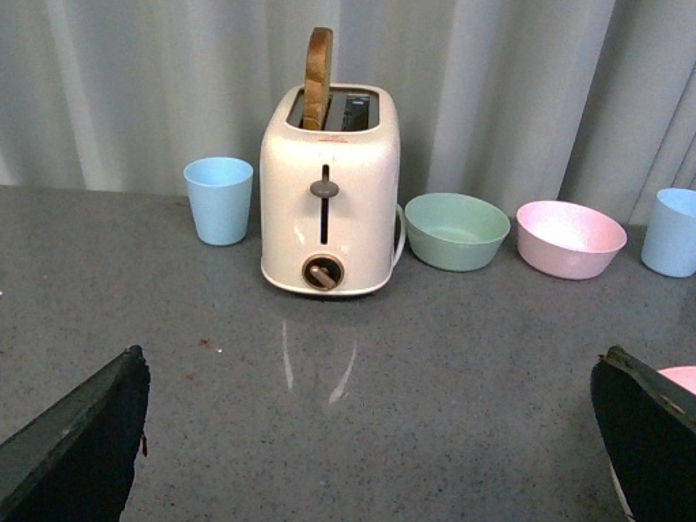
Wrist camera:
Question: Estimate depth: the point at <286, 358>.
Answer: Close to 19.1 inches.

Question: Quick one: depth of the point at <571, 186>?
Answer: Close to 29.7 inches.

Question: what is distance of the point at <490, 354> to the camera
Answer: The point at <490, 354> sits about 19.9 inches away.

